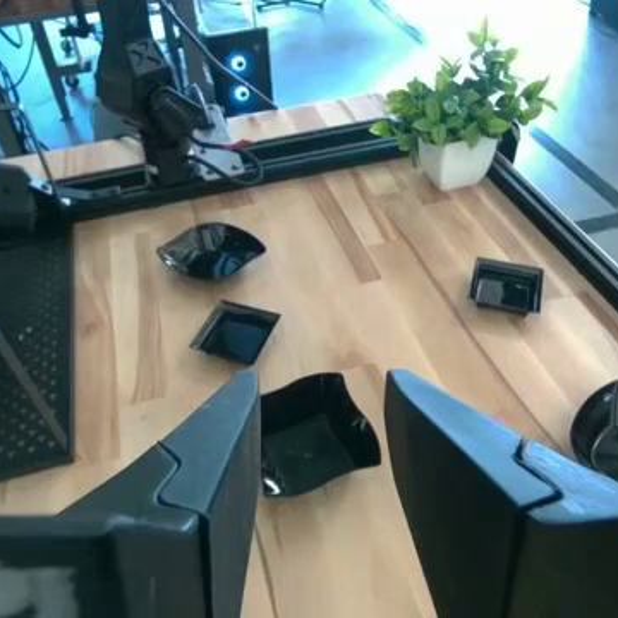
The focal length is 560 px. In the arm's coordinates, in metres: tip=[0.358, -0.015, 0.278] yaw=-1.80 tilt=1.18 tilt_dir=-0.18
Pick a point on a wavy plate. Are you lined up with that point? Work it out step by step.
Wavy plate: pixel (311, 445)
Spot straight below the gripper: below the image
Gap right in the image ≈ -0.022 m
Gap up in the image ≈ 0.170 m
Image right, in the arm's axes = (cos(yaw), sin(yaw)) = (cos(-1.80), sin(-1.80)) = (-0.227, -0.974)
Image up, in the arm's axes = (-sin(yaw), cos(yaw)) = (0.974, -0.227)
Move = gap right × image right + gap up × image up = -0.022 × (-0.227, -0.974) + 0.170 × (0.974, -0.227) = (0.171, -0.017) m
Target = tip + move = (0.358, -0.015) + (0.171, -0.017) = (0.529, -0.032) m
Distance to move = √(0.171² + (-0.017)²) = 0.172 m
Lined up (within 0.02 m)? 0.172 ≥ 0.02, so no
